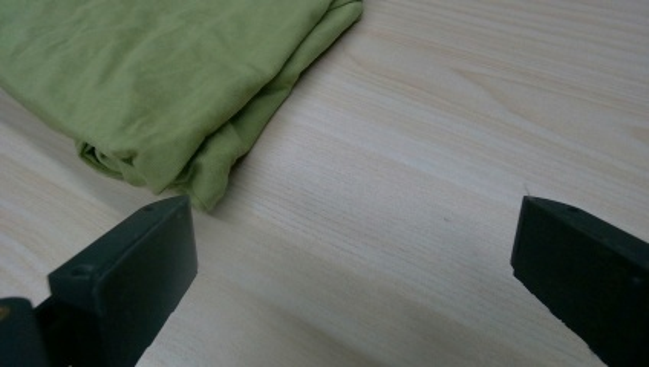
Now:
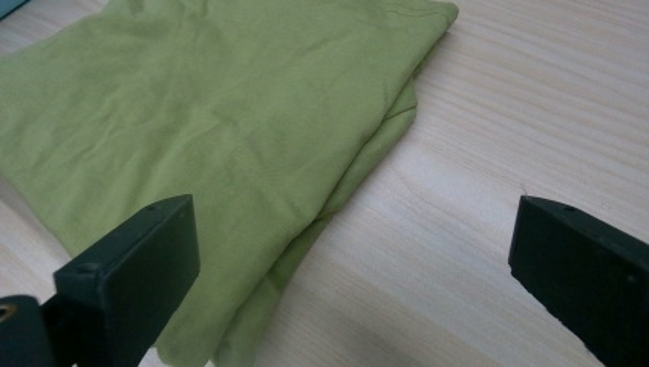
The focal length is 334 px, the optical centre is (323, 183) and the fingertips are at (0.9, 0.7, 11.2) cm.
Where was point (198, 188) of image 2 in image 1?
[167, 63]
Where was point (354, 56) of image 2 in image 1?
out of view
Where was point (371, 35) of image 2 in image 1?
out of view
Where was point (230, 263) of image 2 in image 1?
[198, 101]
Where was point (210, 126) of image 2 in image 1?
[177, 26]
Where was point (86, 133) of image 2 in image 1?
[60, 32]
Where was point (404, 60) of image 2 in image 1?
out of view
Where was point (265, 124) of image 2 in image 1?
[227, 19]
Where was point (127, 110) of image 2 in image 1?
[99, 16]
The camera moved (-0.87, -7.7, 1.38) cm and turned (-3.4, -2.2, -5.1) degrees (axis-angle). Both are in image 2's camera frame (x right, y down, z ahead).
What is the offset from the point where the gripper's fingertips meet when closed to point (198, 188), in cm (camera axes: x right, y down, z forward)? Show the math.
In image 1: (167, 63)
Lens distortion: small
With the camera's turn undone = (167, 63) rotated by (3.4, 2.2, 5.1) degrees = (191, 29)
Shift in y = 29 - 188 = -159 px
Pixels from centre = 29 - 183 = -154 px
Depth = (focal length × move down - pixels from centre × move ahead) / shift = (334 × (-7.7) - (-154) × 1.38) / (-159) = (-2571.8 - (-212.52)) / (-159) = -2359.28 / (-159) = 14.8 cm
Right of the camera = (x - centre x) × depth / focal length = (198 - 323) × 14.8 / 334 = -5.5 cm
Down from the camera = (y - centre y) × depth / focal length = (188 - 183) × 14.8 / 334 = 0.2 cm
Offset = (right, down, depth) - fingertips = (-5.5, 0.2, 14.8) - (0.9, 0.7, 11.2) = (-6.4, -0.5, 3.6) cm
Is that point where the fingertips would close? no
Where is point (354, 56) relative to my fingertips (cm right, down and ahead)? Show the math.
In image 1: out of view, so can't triangulate
Depth ≈ 18.1 cm
Right of the camera = (x - centre x) × depth / focal length = (354 - 323) × 18.1 / 334 = 1.7 cm
Down from the camera = (y - centre y) × depth / focal length = (56 - 183) × 18.1 / 334 = -6.9 cm
Offset = (right, down, depth) - fingertips = (1.7, -6.9, 18.1) - (0.9, 0.7, 11.2) = (0.8, -7.6, 6.9) cm
Is that point where the fingertips would close? no
